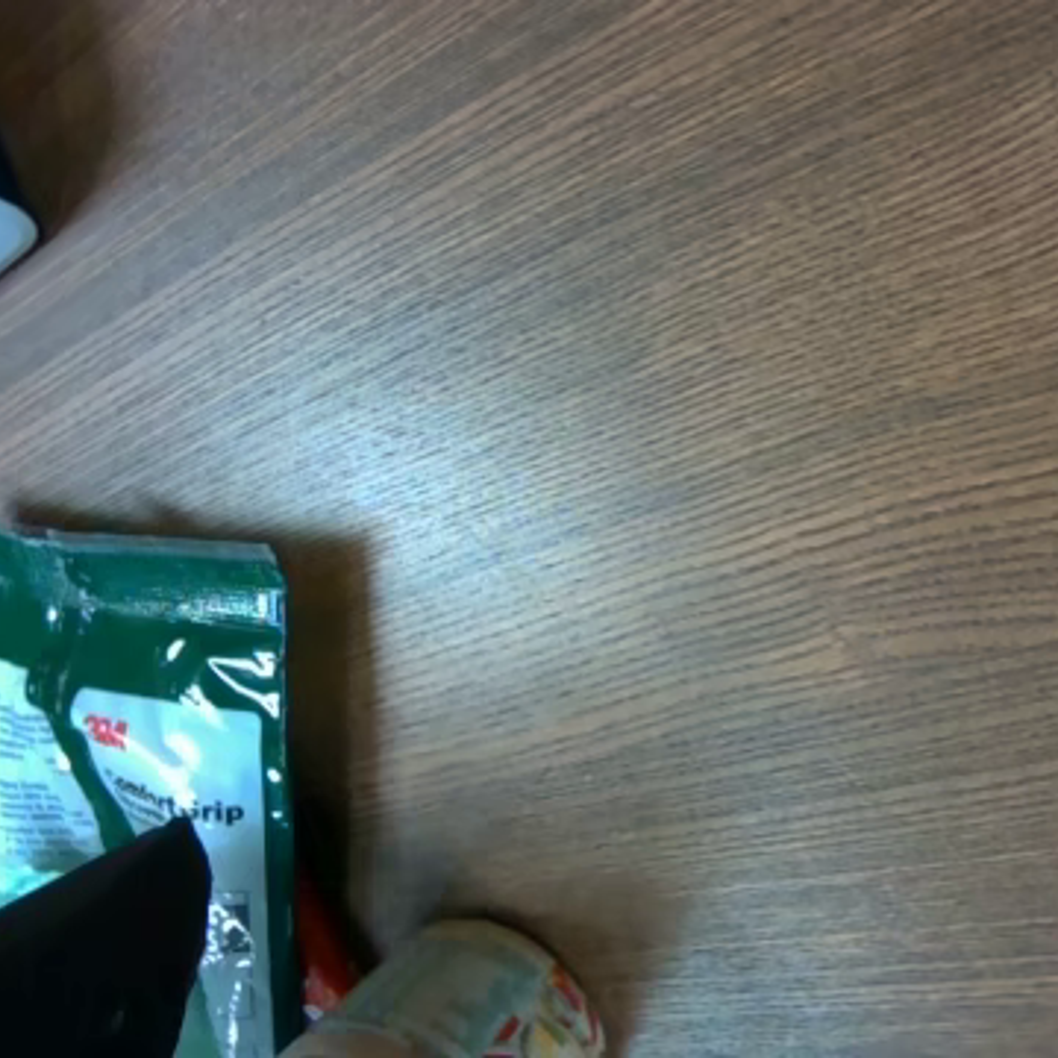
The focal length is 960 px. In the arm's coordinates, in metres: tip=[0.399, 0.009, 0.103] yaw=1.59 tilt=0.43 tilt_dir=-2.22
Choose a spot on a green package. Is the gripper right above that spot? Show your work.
Green package: pixel (119, 630)
Spot straight below the gripper: (853, 609)
Offset right in the picture ≈ -0.186 m
Offset up in the picture ≈ -0.018 m
Picture right, in the arm's axes = (cos(yaw), sin(yaw)) = (cos(1.59), sin(1.59)) = (-0.019, 1.000)
Picture up, in the arm's axes = (-sin(yaw), cos(yaw)) = (-1.000, -0.019)
Move = offset right × picture right + offset up × picture up = -0.186 × (-0.019, 1.000) + (-0.018) × (-1.000, -0.019) = (0.022, -0.186) m
Target = tip + move = (0.399, 0.009) + (0.022, -0.186) = (0.421, -0.177) m
Distance to move = √(0.022² + (-0.186)²) = 0.187 m
Lined up (within 0.02 m)? 0.187 ≥ 0.02, so no
